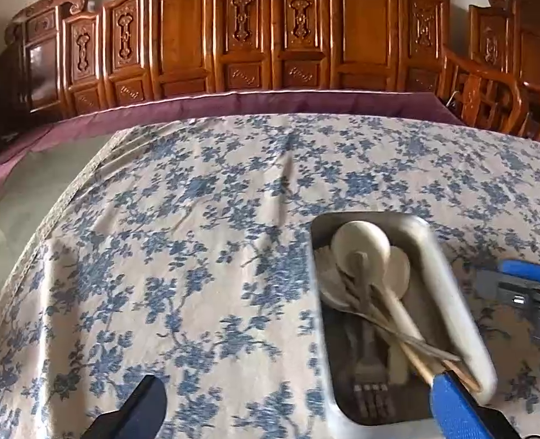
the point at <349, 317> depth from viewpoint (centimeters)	29.0
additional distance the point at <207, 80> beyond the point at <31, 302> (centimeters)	94.3
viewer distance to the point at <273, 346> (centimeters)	27.6
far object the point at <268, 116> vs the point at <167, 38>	point at <167, 38>
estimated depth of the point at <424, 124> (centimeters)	67.3
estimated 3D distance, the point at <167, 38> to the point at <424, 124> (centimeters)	106.2
